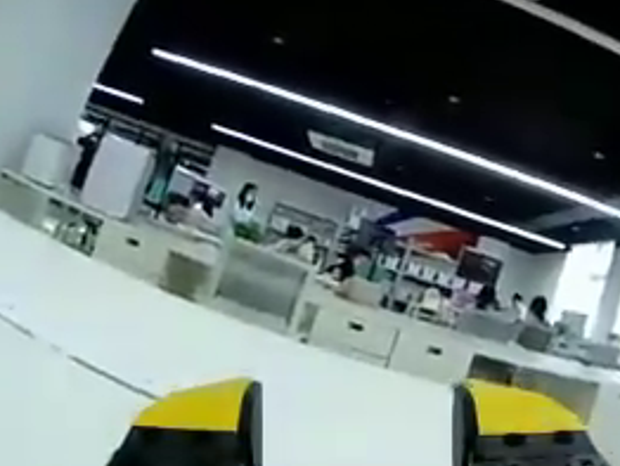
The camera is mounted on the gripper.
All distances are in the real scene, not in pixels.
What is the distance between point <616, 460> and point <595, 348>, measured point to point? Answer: 2.50 meters.
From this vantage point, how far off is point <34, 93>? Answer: 2.90 meters.
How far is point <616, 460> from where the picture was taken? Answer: 2.33 meters.
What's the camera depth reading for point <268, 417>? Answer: 0.55 meters.
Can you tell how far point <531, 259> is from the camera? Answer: 4.78 meters.
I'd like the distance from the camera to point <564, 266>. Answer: 4.81 meters.
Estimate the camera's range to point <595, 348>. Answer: 4.52 meters.
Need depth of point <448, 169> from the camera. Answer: 4.65 meters.
